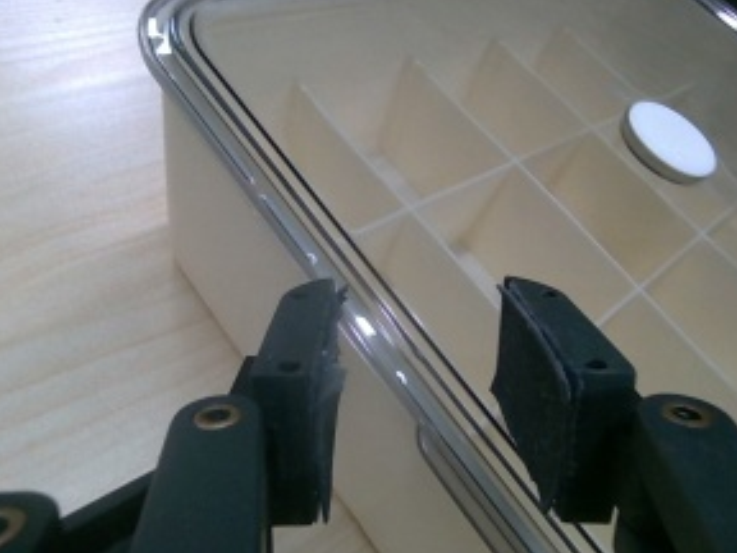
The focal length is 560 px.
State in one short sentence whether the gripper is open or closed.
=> The gripper is open.
Depth reading at point <653, 119>? A rough figure will do. Use a full sentence.
=> In this image, the depth of point <653, 119> is roughly 19 cm.
How far into the scene is point <658, 469>, counting from the camera? A rough figure will do. Use a full sentence.
=> Relative to the camera, point <658, 469> sits at a depth of 6 cm.
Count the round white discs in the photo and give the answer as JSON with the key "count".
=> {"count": 1}
i need the depth for the white round disc seen at <666, 139>
A rough figure will do. Use a full sentence.
=> The depth of the white round disc seen at <666, 139> is 19 cm.
How far into the scene is point <625, 8>, counting from the camera? A rough figure will do. Use a full sentence.
=> Point <625, 8> lies at roughly 31 cm from the camera.
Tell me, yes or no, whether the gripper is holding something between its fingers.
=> No, it isn't holding anything.
